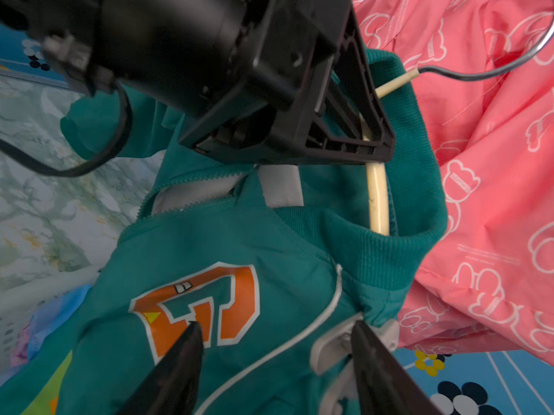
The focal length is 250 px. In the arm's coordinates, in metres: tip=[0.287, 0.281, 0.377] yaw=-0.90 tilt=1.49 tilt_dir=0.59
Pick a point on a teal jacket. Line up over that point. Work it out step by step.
Teal jacket: at (270, 274)
Where the gripper would land: (204, 384)
Error right in the image ~ 0.004 m
Error up in the image ~ 0.037 m
Image right, in the arm's axes = (cos(yaw), sin(yaw)) = (cos(-0.90), sin(-0.90)) = (0.622, -0.783)
Image up, in the arm's axes = (-sin(yaw), cos(yaw)) = (0.783, 0.622)
Move = error right * image right + error up * image up = 0.004 * (0.622, -0.783) + 0.037 * (0.783, 0.622) = (0.031, 0.020) m
New position = tip + move = (0.287, 0.281) + (0.031, 0.020) = (0.318, 0.301) m
Distance to move = sqrt(0.031**2 + 0.020**2) = 0.037 m
Lined up to begin with (within 0.02 m)? 0.037 >= 0.02, so no
